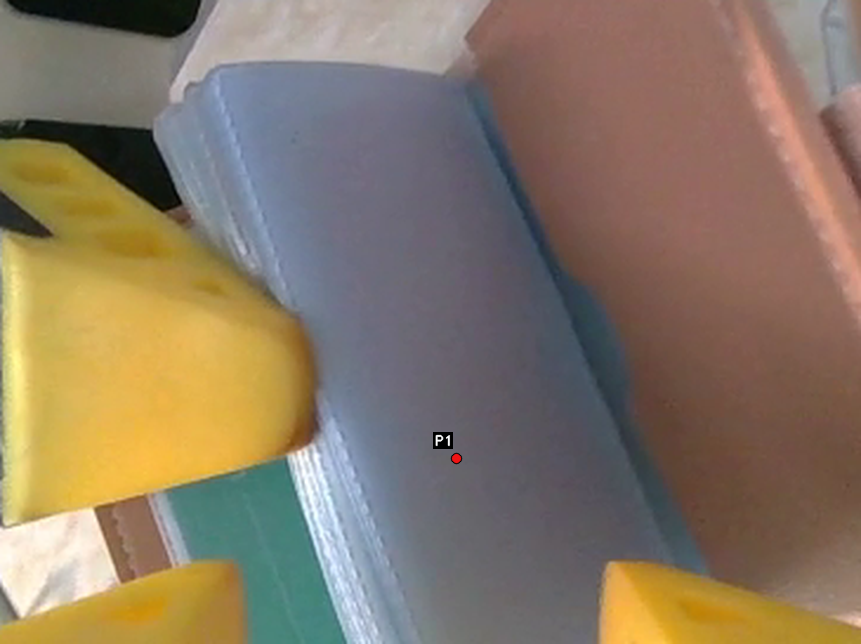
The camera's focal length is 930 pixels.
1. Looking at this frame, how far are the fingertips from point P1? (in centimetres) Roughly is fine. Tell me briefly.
2 centimeters in a straight line.
